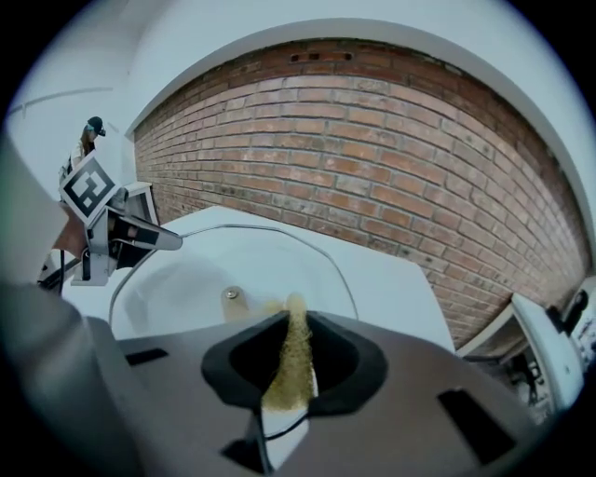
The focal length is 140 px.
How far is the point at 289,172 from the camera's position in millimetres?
500

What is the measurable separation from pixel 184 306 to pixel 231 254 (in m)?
0.150

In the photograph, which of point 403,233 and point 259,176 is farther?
point 259,176

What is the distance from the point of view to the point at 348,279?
0.948 ft

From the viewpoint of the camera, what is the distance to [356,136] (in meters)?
0.370

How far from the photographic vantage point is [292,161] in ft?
1.562

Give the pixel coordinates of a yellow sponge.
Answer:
(291, 368)

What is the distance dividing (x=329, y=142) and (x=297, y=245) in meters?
0.357

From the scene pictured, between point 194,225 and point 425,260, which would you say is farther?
point 425,260

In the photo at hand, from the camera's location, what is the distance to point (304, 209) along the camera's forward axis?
540 mm

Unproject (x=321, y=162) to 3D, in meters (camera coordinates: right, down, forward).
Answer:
(0.077, -0.267, 0.444)

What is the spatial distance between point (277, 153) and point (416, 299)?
2.048ft

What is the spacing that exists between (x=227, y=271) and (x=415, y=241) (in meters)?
0.596

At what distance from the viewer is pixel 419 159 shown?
0.324 meters

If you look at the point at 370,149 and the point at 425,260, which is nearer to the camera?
the point at 370,149

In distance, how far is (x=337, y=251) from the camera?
37.5cm

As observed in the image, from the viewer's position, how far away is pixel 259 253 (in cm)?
32.5

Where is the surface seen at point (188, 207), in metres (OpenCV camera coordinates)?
(-0.775, -0.231, 0.823)
